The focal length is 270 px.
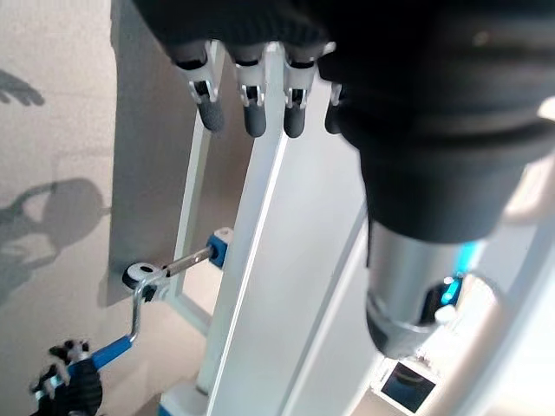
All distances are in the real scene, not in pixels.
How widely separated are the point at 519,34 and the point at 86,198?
2.615ft

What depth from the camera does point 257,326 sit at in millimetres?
410

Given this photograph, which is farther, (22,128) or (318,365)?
(22,128)

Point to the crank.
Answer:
[138, 303]

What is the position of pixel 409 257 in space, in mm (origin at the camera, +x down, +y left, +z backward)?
(9, -35, -74)

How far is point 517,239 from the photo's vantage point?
9.21 inches

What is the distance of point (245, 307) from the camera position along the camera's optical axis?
1.371 feet

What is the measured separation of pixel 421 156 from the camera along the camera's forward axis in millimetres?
56

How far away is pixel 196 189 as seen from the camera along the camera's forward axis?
73.9 centimetres

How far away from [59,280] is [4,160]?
12.82 inches

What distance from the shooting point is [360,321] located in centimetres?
32.0

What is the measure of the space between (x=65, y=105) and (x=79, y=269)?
0.415 m

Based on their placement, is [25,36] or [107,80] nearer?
[25,36]

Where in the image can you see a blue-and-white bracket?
(218,248)

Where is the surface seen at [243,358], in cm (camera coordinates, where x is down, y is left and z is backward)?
(21.8, 6.6, -43.9)

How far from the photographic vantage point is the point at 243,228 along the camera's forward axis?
414 mm

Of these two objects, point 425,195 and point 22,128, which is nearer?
point 425,195

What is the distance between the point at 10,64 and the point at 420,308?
68.9 centimetres

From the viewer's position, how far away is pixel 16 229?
0.565 metres
